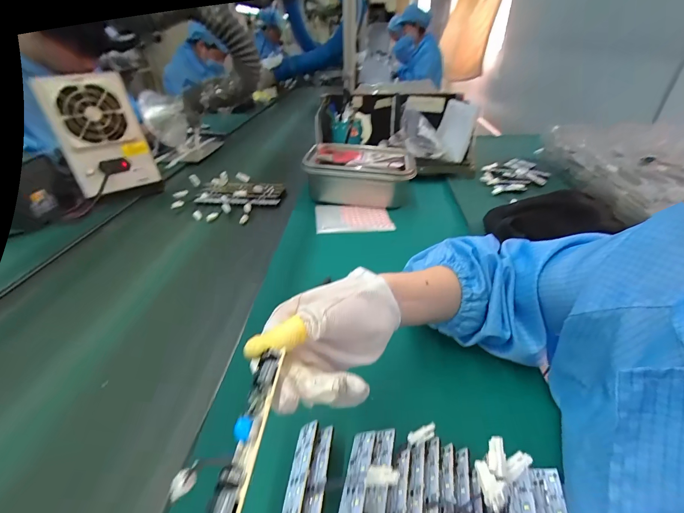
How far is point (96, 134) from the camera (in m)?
0.66
